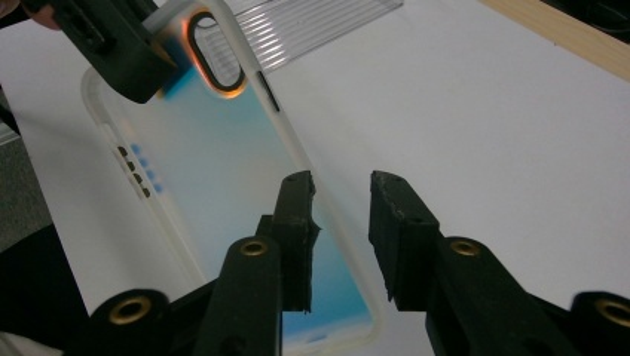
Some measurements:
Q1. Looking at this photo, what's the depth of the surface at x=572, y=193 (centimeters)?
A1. Looks like 25.7 centimeters.

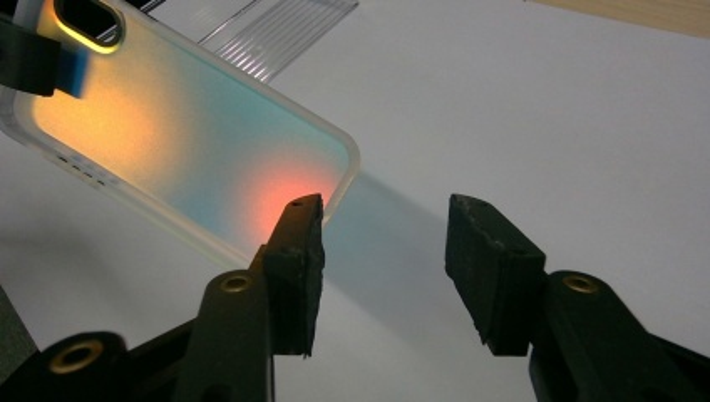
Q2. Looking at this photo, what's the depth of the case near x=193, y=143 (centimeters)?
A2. Looks like 15.7 centimeters.

